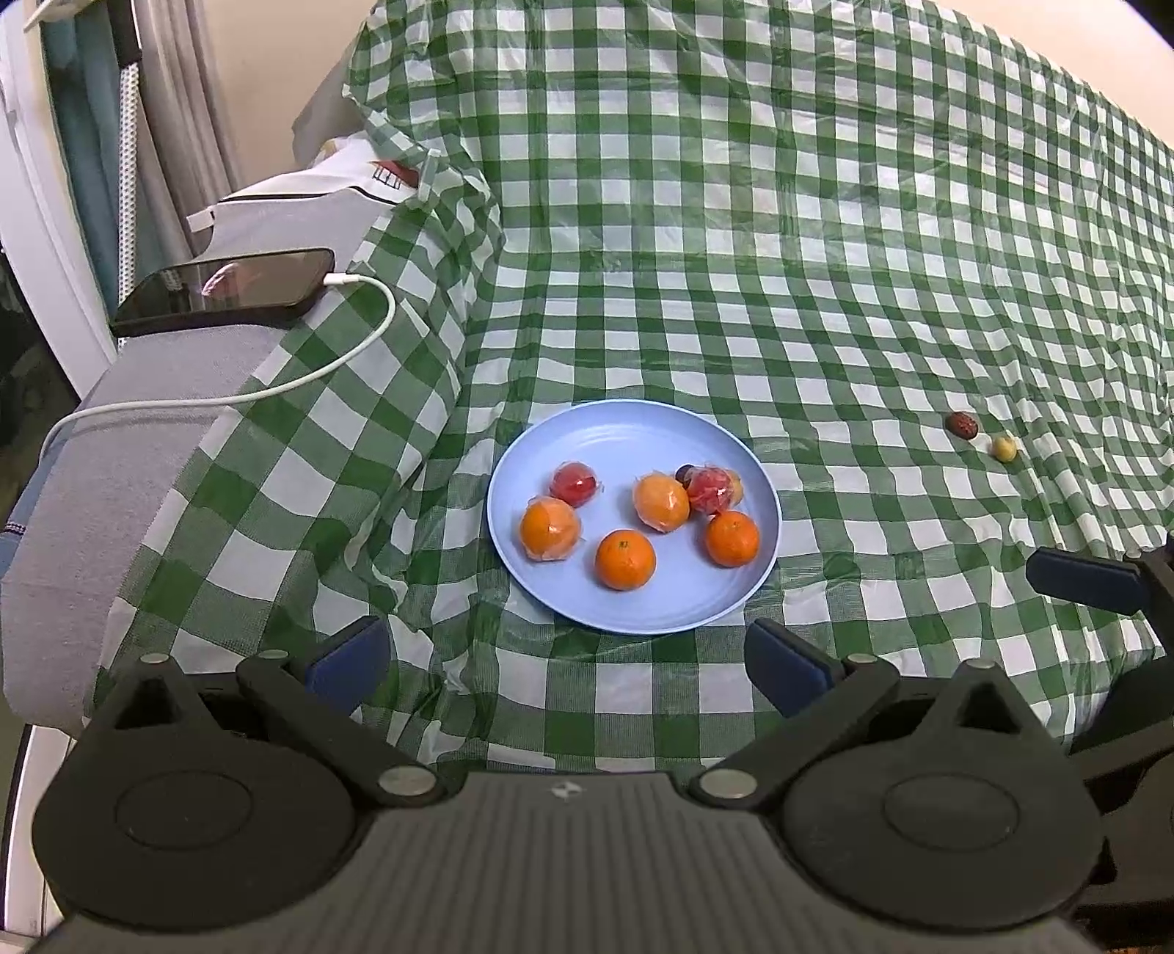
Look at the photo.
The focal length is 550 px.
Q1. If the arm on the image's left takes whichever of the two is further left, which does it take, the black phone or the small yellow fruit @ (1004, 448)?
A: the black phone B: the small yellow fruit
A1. A: the black phone

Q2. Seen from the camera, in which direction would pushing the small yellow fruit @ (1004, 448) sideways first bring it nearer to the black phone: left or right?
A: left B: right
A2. A: left

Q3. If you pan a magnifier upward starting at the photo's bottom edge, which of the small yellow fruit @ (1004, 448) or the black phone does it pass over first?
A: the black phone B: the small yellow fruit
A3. B: the small yellow fruit

